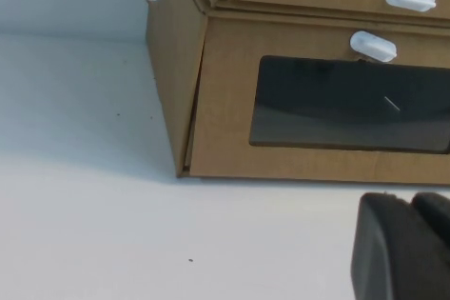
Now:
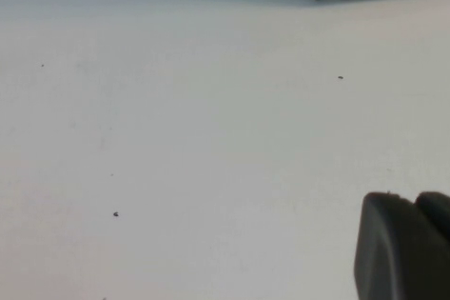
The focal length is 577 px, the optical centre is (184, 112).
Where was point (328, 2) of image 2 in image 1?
[189, 181]
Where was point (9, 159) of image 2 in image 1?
out of view
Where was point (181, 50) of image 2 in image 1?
[39, 214]
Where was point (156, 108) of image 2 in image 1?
[2, 275]
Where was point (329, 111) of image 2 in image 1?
[176, 295]
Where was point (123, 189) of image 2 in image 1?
out of view
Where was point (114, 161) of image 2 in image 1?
out of view
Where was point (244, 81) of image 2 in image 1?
[99, 254]
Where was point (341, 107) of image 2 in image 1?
[188, 291]
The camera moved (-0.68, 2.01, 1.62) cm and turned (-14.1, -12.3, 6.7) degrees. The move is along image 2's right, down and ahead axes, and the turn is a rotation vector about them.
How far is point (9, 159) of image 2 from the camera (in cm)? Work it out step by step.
Same point in image 1: out of view, so can't triangulate
Depth by eye ~ 37.8 cm
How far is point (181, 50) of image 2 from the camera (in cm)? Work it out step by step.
Same point in image 1: (39, 214)
Lens distortion: small
Corrected for the turn = (39, 214) rotated by (14.1, 12.3, -6.7) degrees = (171, 78)
Shift in y = 78 - 50 = 28 px
Pixels from centre = 78 - 112 = -34 px
Depth = (focal length * move down - pixels from centre * move ahead) / shift = (577 * 2.01 - (-34) * 1.62) / 28 = (1159.77 - (-55.08)) / 28 = 1214.85 / 28 = 43.4 cm
